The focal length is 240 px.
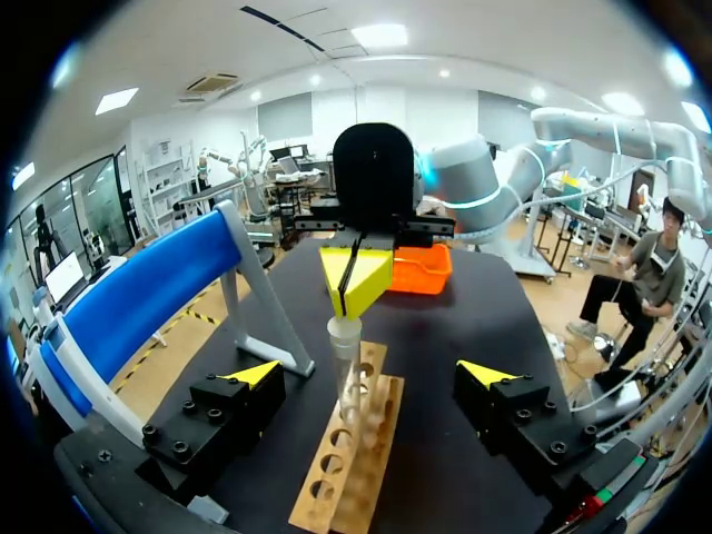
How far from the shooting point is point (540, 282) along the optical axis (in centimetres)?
187.9

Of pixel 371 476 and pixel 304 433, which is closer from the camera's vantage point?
pixel 371 476

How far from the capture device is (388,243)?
15.3 centimetres

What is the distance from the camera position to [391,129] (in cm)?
15.6

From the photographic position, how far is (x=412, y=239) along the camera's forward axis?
0.20 metres

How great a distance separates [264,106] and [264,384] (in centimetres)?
676.8

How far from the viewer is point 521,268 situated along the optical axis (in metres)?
1.90

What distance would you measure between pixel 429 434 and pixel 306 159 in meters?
5.67

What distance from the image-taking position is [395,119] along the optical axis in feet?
13.60

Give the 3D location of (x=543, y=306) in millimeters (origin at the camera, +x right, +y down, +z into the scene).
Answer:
(1482, 237, 1580)

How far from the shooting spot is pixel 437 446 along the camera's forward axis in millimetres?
243

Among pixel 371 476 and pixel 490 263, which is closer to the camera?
pixel 371 476

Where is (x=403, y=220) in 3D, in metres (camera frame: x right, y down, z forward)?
(0.028, -0.045, 0.182)

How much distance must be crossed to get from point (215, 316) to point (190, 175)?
12.348ft

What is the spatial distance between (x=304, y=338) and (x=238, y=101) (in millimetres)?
5788

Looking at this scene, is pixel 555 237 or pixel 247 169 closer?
pixel 247 169

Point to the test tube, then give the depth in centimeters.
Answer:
[345,373], 16.2 centimeters

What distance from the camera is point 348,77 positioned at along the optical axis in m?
3.31
